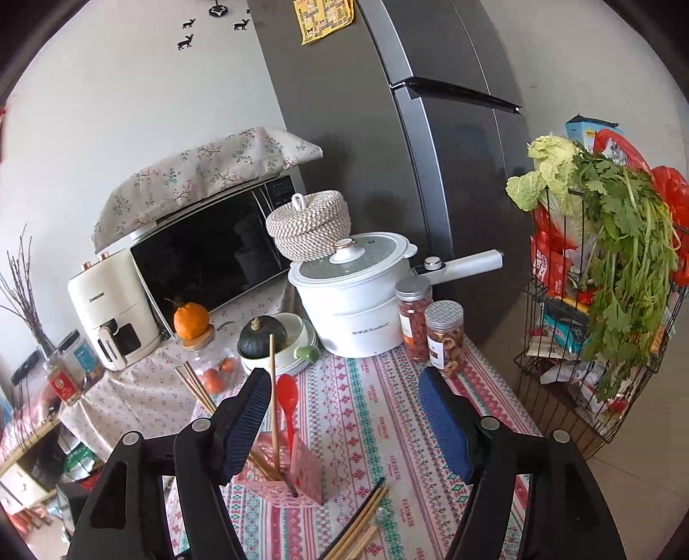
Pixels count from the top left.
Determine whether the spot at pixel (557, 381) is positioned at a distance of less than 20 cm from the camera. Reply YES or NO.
NO
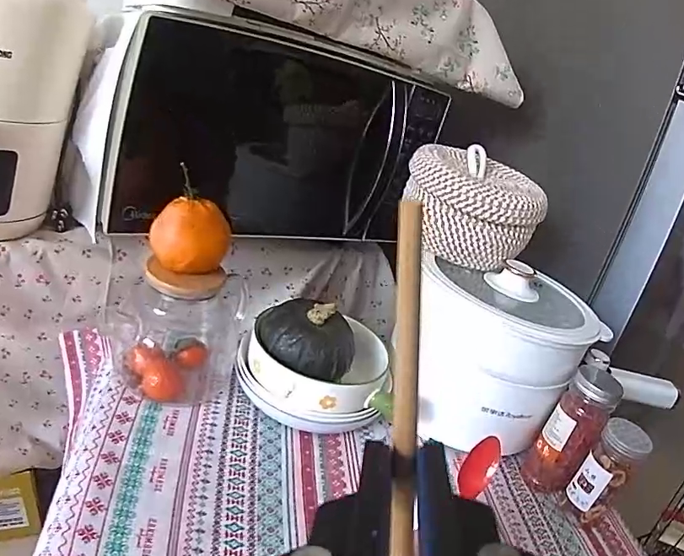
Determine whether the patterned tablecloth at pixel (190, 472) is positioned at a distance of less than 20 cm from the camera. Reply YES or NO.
NO
